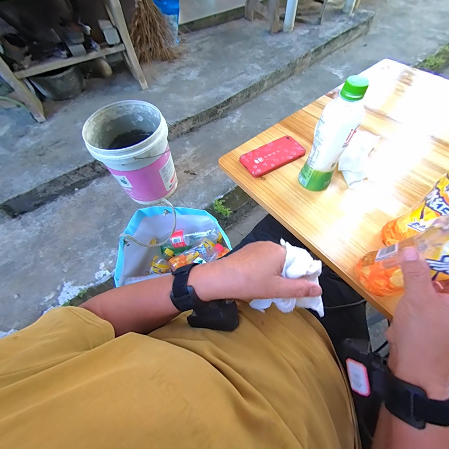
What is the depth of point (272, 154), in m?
0.46
